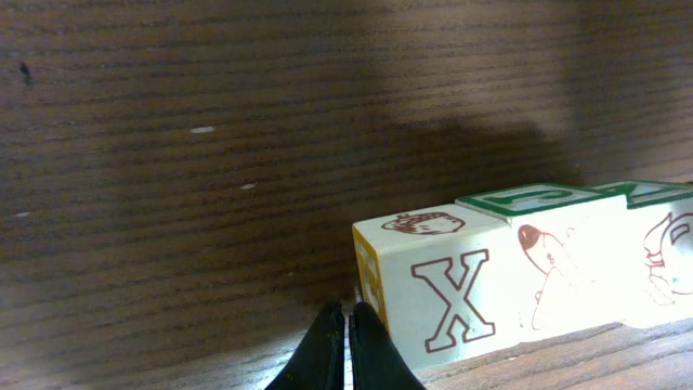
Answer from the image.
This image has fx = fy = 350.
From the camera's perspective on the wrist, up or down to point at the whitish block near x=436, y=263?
up

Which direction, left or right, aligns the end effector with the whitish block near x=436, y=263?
right

